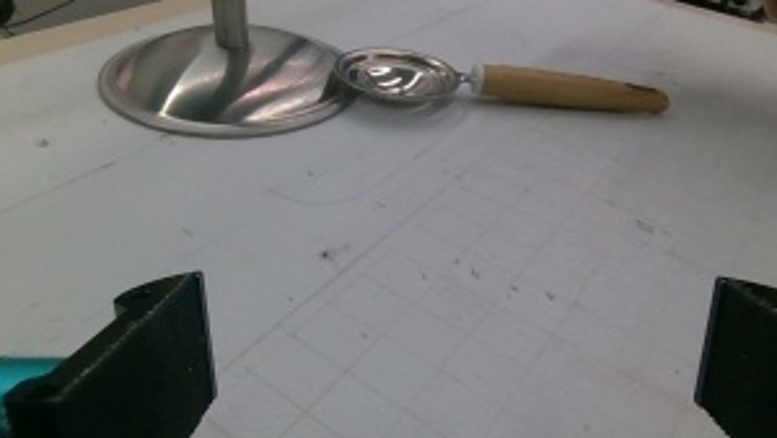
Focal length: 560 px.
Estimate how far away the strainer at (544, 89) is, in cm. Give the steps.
Physical span ≈ 20.5 cm
Endpoints: (335, 69), (667, 102)
Span in pixels = √((667 - 335)² + (102 - 69)²) = 334 px
Depth = focal length × physical span / span in pixels = 560 × 20.5 / 334 = 34.4 cm
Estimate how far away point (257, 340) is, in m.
0.18
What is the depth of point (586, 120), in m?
0.34
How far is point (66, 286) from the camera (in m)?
0.19
